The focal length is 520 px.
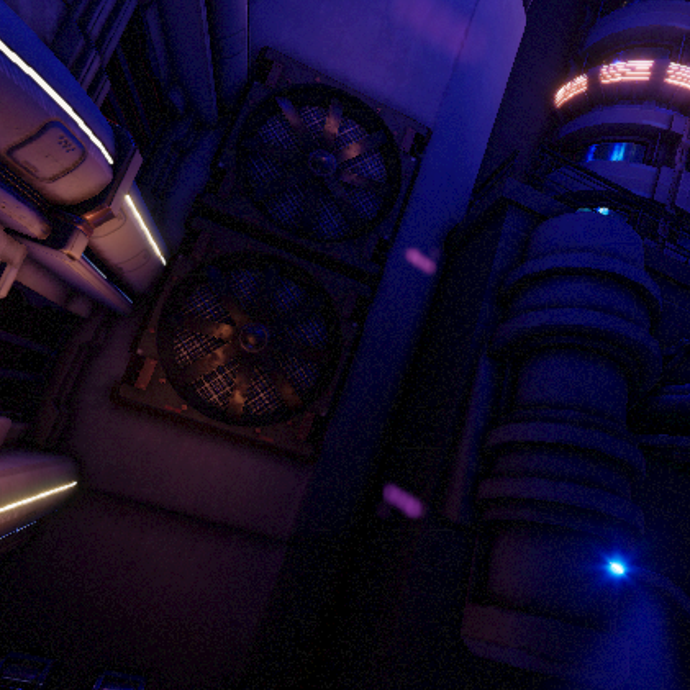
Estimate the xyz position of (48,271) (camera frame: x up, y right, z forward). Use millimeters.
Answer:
(1155, -4679, 9187)

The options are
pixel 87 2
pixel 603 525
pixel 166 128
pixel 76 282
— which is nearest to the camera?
pixel 87 2

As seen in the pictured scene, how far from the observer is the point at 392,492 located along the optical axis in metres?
12.5

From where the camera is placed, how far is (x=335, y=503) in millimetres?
13040

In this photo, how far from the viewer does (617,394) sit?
900 cm

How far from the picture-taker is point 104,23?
24.4 ft

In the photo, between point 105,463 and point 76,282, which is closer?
point 76,282

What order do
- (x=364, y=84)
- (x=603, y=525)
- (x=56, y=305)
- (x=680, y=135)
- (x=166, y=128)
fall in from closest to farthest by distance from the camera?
(x=603, y=525)
(x=56, y=305)
(x=166, y=128)
(x=364, y=84)
(x=680, y=135)

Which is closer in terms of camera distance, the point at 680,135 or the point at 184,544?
the point at 184,544

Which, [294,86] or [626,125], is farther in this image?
[626,125]

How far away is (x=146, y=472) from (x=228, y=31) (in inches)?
345

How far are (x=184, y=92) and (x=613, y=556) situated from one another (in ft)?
39.7

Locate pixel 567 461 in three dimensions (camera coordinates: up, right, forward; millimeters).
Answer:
(-1926, 3682, 8163)

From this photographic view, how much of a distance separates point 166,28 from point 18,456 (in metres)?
7.77

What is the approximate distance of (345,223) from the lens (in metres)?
12.5

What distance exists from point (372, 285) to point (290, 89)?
4810 mm

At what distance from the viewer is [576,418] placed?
841 centimetres

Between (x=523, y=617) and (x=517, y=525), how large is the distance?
4.65 ft

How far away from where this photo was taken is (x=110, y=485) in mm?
11347

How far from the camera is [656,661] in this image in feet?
33.4

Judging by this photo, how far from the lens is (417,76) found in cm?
1384

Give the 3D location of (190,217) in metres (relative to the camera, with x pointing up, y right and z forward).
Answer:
(2.65, -3.14, 11.65)

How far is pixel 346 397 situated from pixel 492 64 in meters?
11.4
